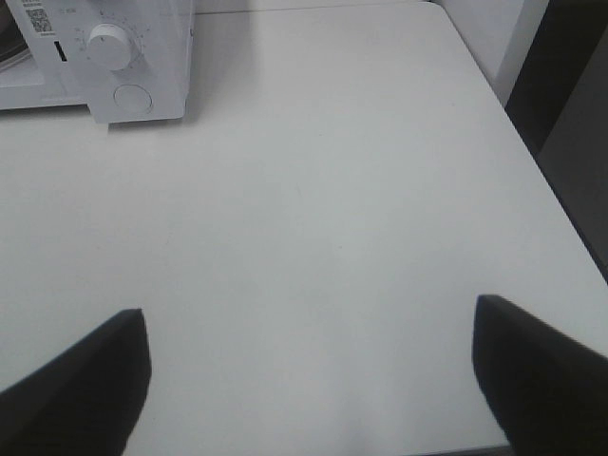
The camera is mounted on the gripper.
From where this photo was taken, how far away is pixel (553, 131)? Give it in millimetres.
1430 mm.
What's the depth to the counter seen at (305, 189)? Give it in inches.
It's roughly 18.3 in from the lens.
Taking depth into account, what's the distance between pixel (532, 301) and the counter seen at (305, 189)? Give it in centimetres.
22.0 cm
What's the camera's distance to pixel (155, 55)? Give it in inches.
That's 17.6 in.
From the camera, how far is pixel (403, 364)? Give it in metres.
Around 0.354 m.
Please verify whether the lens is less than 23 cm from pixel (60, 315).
no
